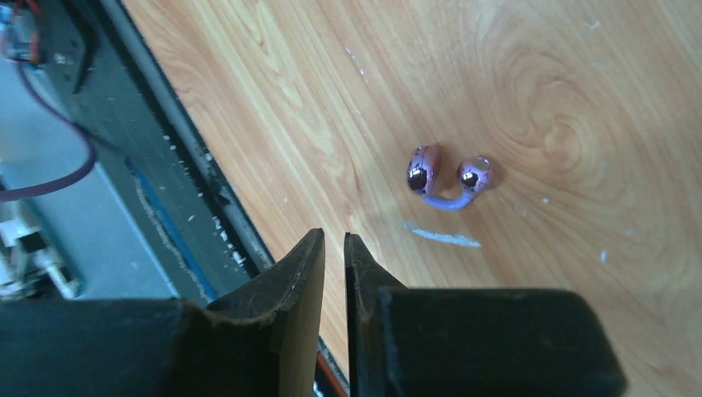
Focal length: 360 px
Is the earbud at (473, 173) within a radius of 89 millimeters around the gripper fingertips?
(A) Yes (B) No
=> (A) Yes
